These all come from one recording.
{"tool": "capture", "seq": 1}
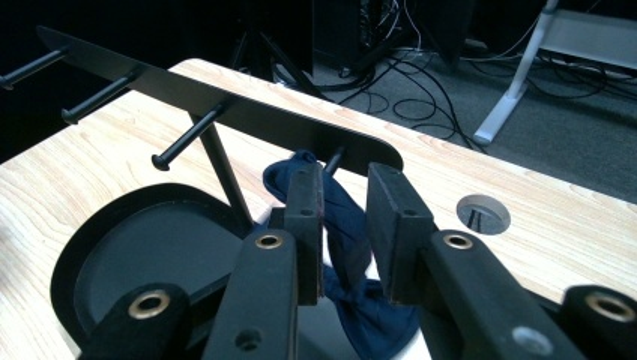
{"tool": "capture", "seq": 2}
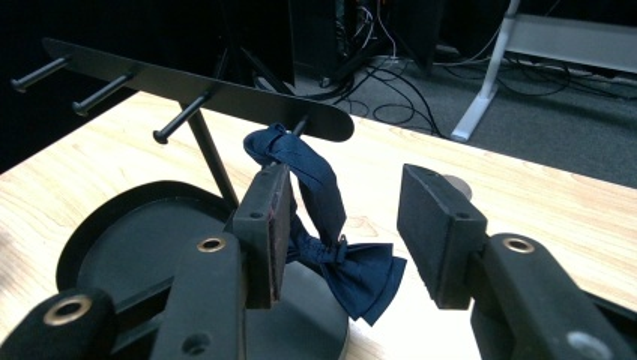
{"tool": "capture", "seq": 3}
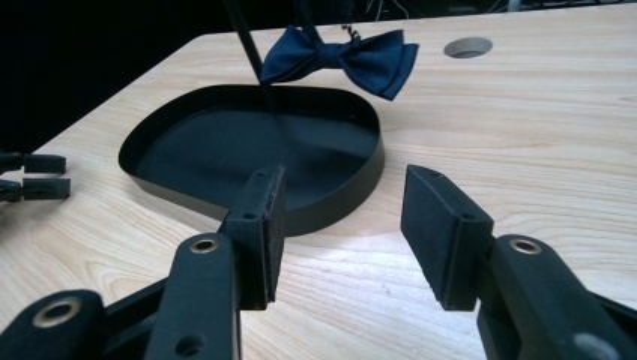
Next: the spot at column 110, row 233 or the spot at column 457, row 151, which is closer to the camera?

spot at column 457, row 151

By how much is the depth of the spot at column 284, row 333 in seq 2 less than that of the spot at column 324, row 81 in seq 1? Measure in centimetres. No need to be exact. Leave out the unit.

139

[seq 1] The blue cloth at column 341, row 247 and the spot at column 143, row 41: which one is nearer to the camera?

blue cloth at column 341, row 247

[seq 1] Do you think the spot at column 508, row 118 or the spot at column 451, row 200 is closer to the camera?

spot at column 451, row 200

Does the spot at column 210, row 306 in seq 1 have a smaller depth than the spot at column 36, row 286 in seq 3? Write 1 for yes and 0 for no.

1

